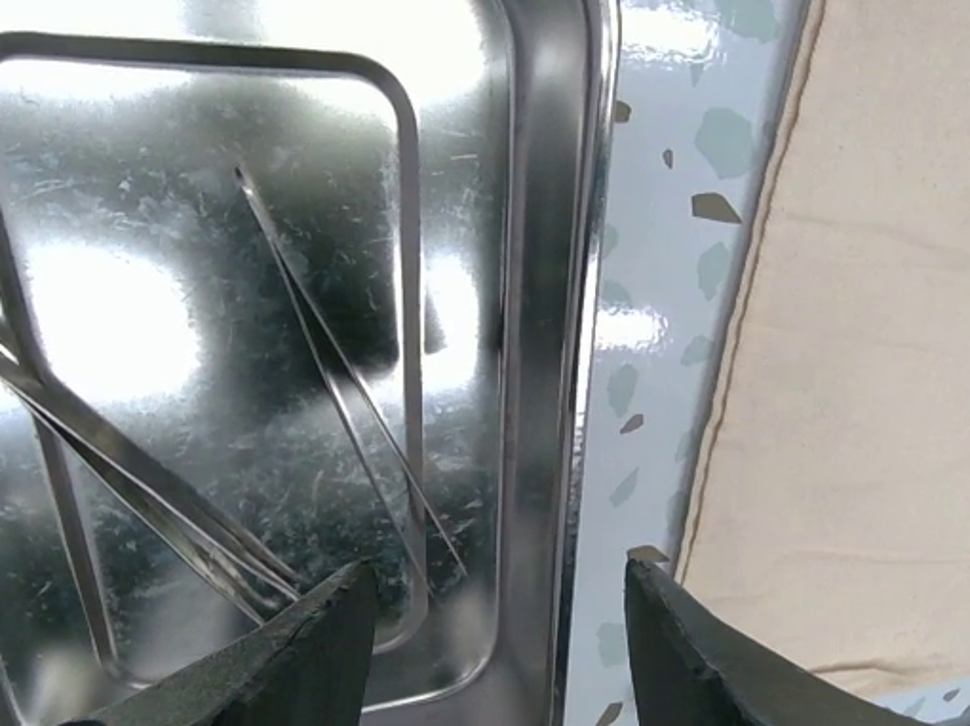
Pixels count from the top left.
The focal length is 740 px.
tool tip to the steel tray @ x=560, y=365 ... 0.055m
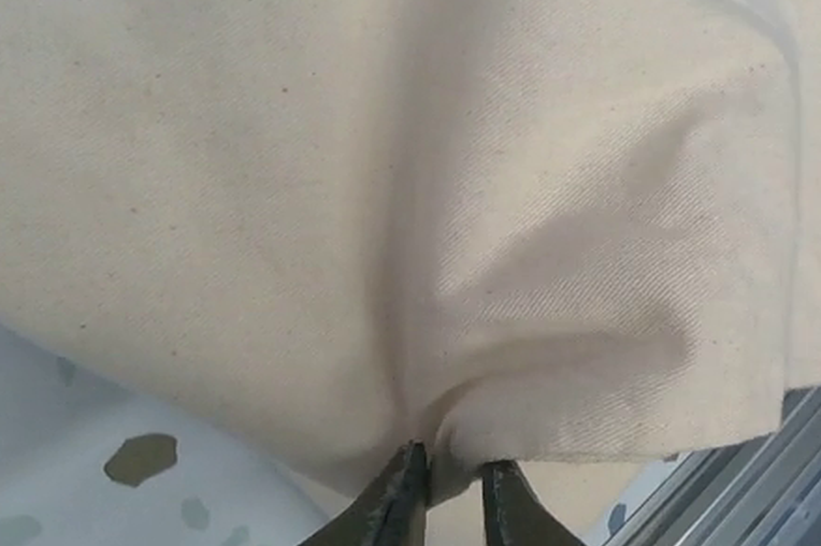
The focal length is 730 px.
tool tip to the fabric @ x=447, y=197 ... 0.053m
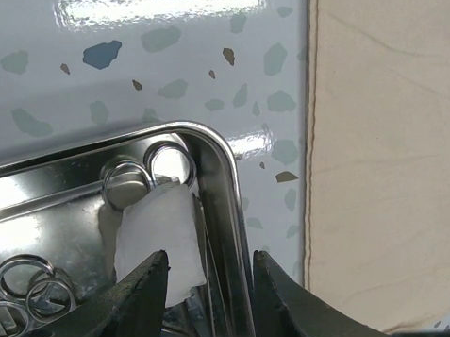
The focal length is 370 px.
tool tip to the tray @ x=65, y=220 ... 0.094m
